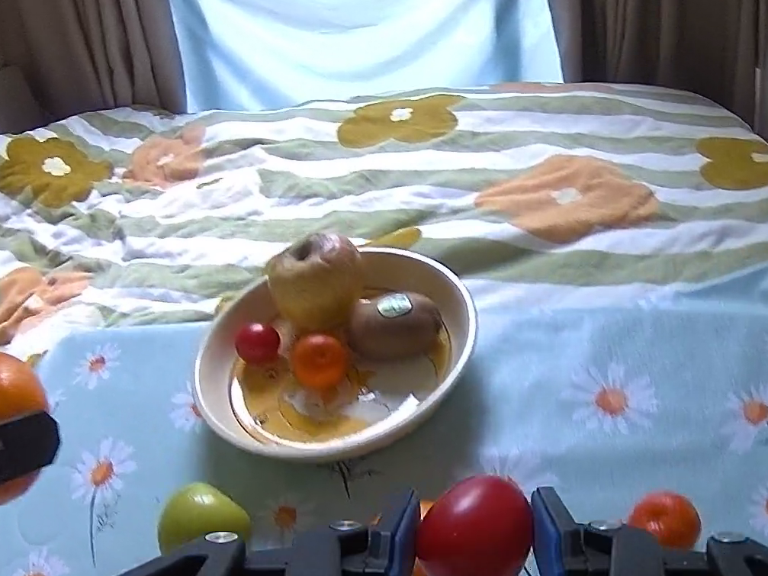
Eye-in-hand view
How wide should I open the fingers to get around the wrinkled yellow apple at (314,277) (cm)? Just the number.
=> 6.7
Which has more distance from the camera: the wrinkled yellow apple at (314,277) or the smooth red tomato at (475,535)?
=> wrinkled yellow apple
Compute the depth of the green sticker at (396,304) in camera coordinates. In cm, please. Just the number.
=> 37.3
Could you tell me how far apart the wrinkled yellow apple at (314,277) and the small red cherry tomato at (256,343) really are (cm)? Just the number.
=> 6.5
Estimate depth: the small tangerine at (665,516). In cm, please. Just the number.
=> 26.4
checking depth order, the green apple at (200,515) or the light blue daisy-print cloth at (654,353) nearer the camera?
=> green apple
